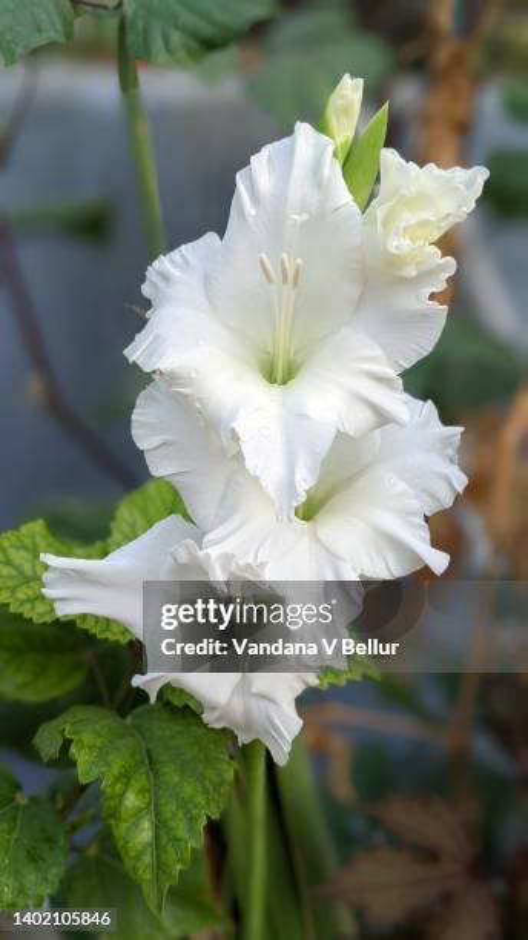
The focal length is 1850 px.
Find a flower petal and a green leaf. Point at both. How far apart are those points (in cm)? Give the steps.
Flower petal: pixel (293, 229), depth ≈ 49.2 cm
Green leaf: pixel (148, 782), depth ≈ 50.8 cm
Difference in the image plane ≈ 15.5 cm
Depth difference = 50.8 − 49.2 = 1.6 cm
Distance = √(difference in the image plane² + depth difference²) = √(15.5² + 1.6²) = 15.6 cm
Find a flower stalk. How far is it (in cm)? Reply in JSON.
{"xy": [140, 146], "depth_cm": 63.8}
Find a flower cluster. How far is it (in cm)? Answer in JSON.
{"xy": [289, 397], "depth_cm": 48.5}
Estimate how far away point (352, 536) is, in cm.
49.5
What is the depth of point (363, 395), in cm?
47.9
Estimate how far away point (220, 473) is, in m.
0.490
